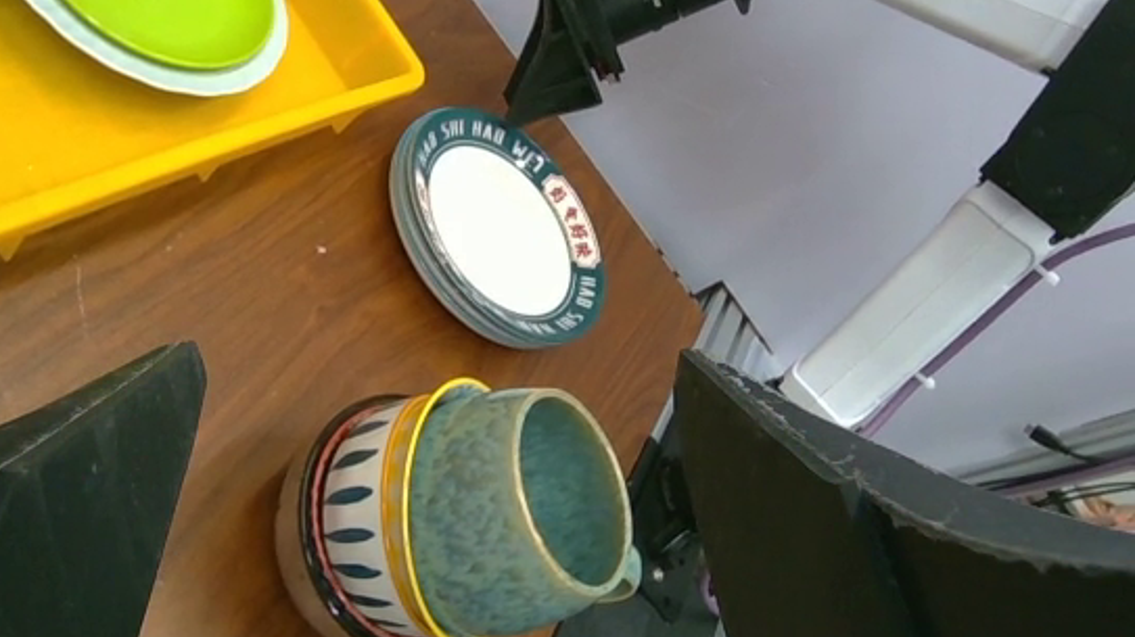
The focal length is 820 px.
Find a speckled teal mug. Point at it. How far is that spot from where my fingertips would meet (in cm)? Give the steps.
Where the fingertips would meet: pixel (434, 362), depth ≈ 14.8 cm
Speckled teal mug: pixel (519, 498), depth ≈ 32.6 cm
Forward = object depth - fingertip depth = 32.6 - 14.8 = 17.8 cm
Right of the fingertips ≈ 2.4 cm
Down from the fingertips ≈ 8.4 cm
Total distance = sqrt(forward^2 + right^2 + down^2) = sqrt(17.8^2 + 2.4^2 + 8.4^2) = 19.8 cm
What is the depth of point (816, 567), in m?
0.088
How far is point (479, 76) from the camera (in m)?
0.767
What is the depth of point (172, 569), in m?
0.381
